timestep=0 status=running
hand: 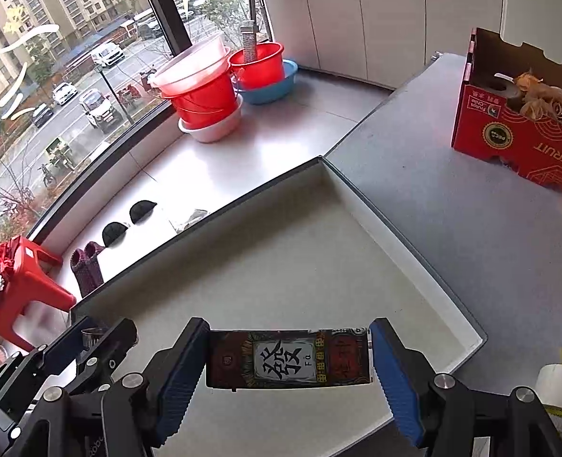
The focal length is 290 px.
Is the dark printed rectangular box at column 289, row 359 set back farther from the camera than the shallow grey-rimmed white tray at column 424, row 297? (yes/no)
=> No.
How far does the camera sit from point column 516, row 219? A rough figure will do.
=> Relative to the camera, point column 516, row 219 sits at a depth of 22 centimeters.
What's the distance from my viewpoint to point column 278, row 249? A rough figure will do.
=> Point column 278, row 249 is at a depth of 25 centimeters.
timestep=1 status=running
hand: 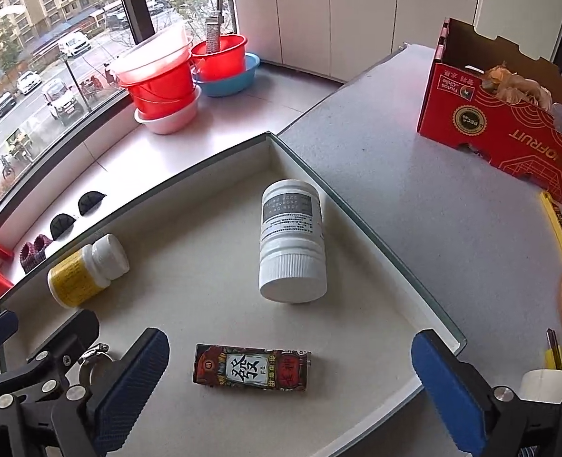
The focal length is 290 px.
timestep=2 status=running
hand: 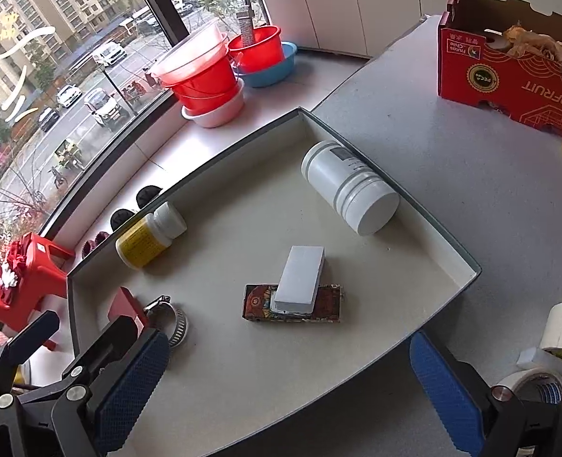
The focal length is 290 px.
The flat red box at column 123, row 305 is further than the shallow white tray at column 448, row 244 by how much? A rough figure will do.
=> Compared with the shallow white tray at column 448, row 244, the flat red box at column 123, row 305 is farther from the lens by 5 centimeters.
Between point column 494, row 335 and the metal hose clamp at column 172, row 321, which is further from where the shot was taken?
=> When the metal hose clamp at column 172, row 321 and point column 494, row 335 are compared by camera distance, the farther is the metal hose clamp at column 172, row 321.
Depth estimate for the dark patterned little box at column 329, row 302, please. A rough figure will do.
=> The camera is separated from the dark patterned little box at column 329, row 302 by 18 centimeters.
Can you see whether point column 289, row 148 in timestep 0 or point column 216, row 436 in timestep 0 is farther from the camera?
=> Of the two, point column 289, row 148 in timestep 0 and point column 216, row 436 in timestep 0, the farther is point column 289, row 148 in timestep 0.
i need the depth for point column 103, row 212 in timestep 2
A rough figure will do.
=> The estimated depth of point column 103, row 212 in timestep 2 from the camera is 129 centimeters.
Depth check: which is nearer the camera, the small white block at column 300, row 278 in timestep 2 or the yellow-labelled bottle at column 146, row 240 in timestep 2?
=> In the depth comparison of the small white block at column 300, row 278 in timestep 2 and the yellow-labelled bottle at column 146, row 240 in timestep 2, the closer one is the small white block.
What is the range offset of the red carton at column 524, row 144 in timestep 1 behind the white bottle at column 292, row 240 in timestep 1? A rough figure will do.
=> Along the optical axis, the red carton at column 524, row 144 in timestep 1 is offset behind the white bottle at column 292, row 240 in timestep 1 by 4 centimeters.
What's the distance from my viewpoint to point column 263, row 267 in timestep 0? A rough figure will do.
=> The camera sees point column 263, row 267 in timestep 0 at a depth of 25 centimeters.
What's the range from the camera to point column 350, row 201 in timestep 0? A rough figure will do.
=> The estimated depth of point column 350, row 201 in timestep 0 from the camera is 25 centimeters.
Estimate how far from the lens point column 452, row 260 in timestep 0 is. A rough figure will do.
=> In camera coordinates, point column 452, row 260 in timestep 0 has a depth of 22 centimeters.
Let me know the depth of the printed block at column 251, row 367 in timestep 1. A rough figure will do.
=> The printed block at column 251, row 367 in timestep 1 lies at roughly 15 centimeters from the camera.
